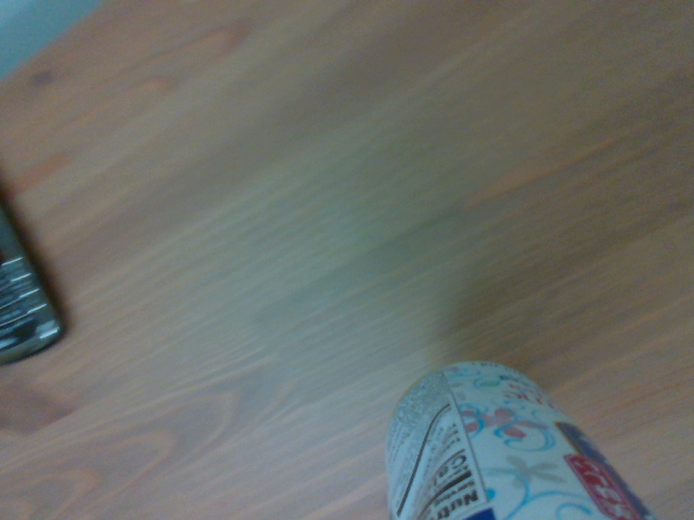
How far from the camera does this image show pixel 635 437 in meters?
0.255

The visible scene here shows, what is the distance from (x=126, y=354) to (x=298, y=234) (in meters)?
0.097

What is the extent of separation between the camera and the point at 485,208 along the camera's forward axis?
0.252 m

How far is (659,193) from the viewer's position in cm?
24.2

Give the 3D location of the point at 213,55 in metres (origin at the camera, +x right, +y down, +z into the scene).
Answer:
(-0.054, -0.079, 0.264)

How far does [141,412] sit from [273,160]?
5.15 inches

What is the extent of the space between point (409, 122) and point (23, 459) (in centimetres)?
23.9

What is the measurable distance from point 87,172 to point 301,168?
9.5cm

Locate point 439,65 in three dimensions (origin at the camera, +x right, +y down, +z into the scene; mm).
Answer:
(35, -72, 251)

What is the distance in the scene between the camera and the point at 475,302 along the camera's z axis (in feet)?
0.847

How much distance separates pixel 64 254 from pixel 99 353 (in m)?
0.048

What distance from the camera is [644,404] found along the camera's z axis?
0.832ft

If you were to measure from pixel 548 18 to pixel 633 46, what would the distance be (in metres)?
0.032

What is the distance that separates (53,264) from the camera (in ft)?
0.946

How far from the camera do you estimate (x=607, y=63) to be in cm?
24.0

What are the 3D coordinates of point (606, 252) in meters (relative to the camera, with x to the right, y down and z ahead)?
(0.097, 0.000, 0.248)

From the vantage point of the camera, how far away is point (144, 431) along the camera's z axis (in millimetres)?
301

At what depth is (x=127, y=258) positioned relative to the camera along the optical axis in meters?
0.283
